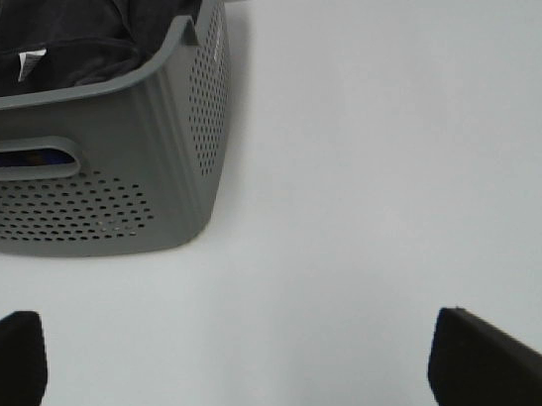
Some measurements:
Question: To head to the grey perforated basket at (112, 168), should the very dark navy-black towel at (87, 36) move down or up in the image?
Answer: down

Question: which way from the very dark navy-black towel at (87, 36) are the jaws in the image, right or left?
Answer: right

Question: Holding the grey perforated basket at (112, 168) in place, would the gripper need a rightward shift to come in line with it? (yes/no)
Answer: no

